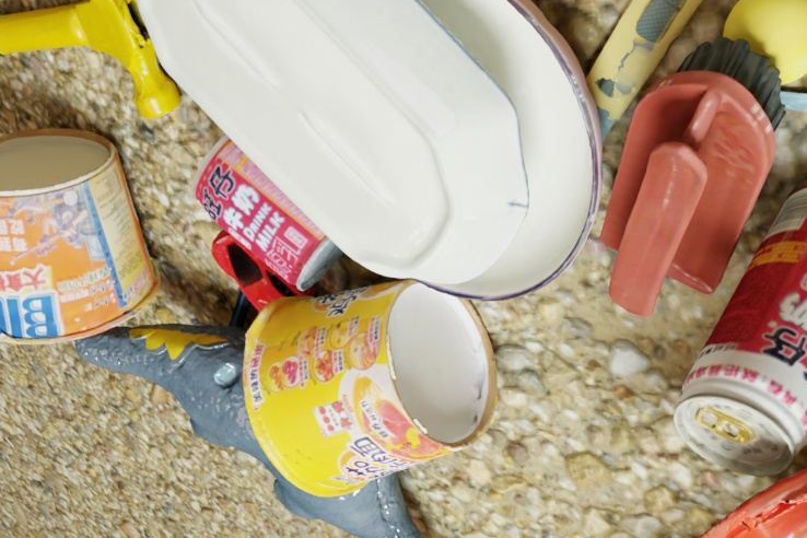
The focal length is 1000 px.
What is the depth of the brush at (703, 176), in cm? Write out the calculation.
Edge pixels: (724, 38), (648, 315)
Actual size across the view: about 12.6 cm
Size in the image = sqrt((724 - 648)^2 + (315 - 38)^2) = 287 px
Distance = focal length * actual size / size in the image = 1000 * 12.6 / 287 = 43.9 cm
